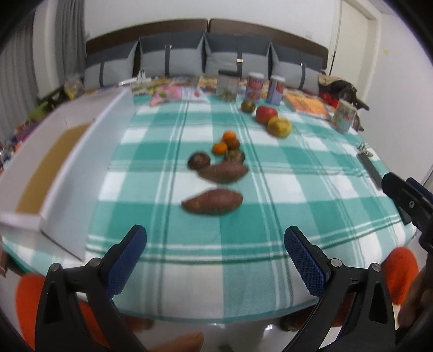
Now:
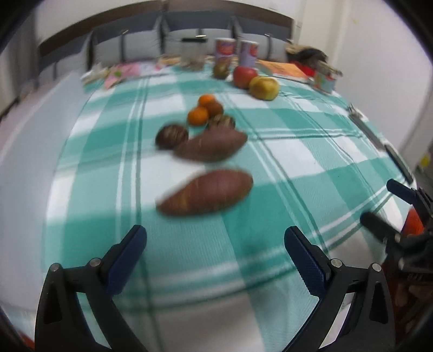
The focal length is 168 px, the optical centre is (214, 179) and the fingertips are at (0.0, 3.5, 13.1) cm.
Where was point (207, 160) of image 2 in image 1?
[218, 182]
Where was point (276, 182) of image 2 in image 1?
[262, 203]
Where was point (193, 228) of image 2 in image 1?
[200, 220]
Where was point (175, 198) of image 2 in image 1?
[193, 201]
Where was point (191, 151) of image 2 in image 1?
[209, 174]
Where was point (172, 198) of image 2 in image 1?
[191, 201]
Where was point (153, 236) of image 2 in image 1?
[175, 220]
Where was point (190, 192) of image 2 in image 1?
[202, 199]
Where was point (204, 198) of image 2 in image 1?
[209, 204]
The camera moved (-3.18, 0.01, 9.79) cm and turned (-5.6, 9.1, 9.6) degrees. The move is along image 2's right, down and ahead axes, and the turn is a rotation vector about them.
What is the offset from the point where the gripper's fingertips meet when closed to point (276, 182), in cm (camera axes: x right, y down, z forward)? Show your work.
Same point in image 1: (262, 203)
Lens distortion: small
Corrected for the turn = (262, 203) rotated by (5.6, -9.1, -9.6) degrees = (236, 180)
Disparity in x = 236 − 276 = -40 px
Pixels from centre = 236 − 214 = 22 px
Depth = (focal length × move right − pixels from centre × move ahead) ÷ disparity = (168 × (-3.18) − 22 × 9.79) ÷ (-40) = (-534.24 − 215.38) ÷ (-40) = -749.62 ÷ (-40) = 18.7 cm
Right of the camera ≈ 7.2 cm
Down from the camera ≈ 0.4 cm
From the fingertips = (right, down, depth) − fingertips = (7.2, 0.4, 18.7) − (0.0, 3.5, 13.1) = (7.2, -3.1, 5.6) cm
Would closing now pinch that exact spot? no
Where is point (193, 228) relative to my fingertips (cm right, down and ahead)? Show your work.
Same point in image 1: (200, 220)
Lens distortion: small
Corrected for the turn = (200, 220) rotated by (5.6, -9.1, -9.6) degrees = (179, 208)
Disparity in y = 208 − 228 = -20 px
Pixels from centre = 208 − 179 = 29 px
Depth = (focal length × move down − pixels from centre × move ahead) ÷ disparity = (168 × 0.01 − 29 × 9.79) ÷ (-20) = (1.68 − 283.91) ÷ (-20) = -282.23 ÷ (-20) = 14.1 cm
Right of the camera ≈ -1.9 cm
Down from the camera ≈ 4.3 cm
From the fingertips = (right, down, depth) − fingertips = (-1.9, 4.3, 14.1) − (0.0, 3.5, 13.1) = (-1.9, 0.8, 1.0) cm
Would closing now pinch that exact spot? maybe
